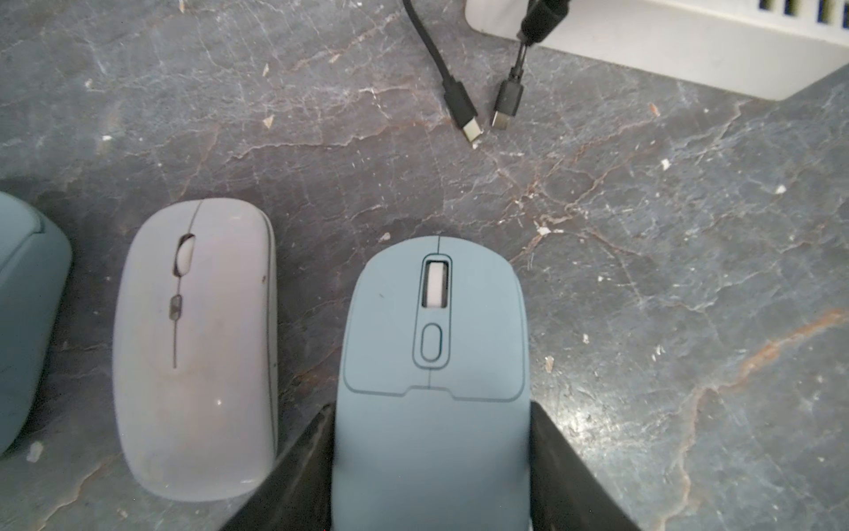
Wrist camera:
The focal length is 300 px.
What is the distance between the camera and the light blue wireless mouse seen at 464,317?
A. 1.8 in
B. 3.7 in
B.
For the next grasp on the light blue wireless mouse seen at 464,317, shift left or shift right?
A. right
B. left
A.
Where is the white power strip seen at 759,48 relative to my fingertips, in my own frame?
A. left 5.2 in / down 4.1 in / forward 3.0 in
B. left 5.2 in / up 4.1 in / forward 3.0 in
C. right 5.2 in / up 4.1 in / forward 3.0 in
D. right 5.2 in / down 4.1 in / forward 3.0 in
C.
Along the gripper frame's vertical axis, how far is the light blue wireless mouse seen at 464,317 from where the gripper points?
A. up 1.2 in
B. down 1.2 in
A.
